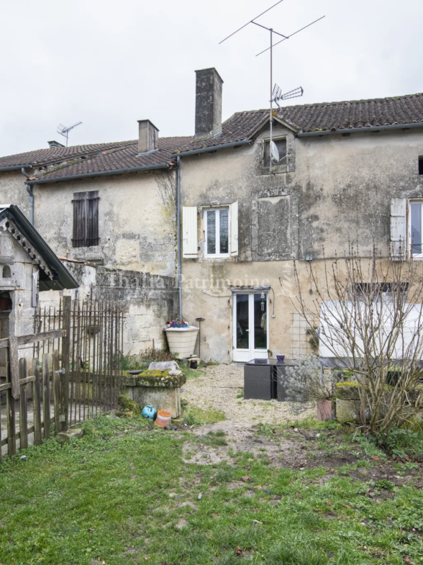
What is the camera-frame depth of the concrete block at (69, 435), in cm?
557.8
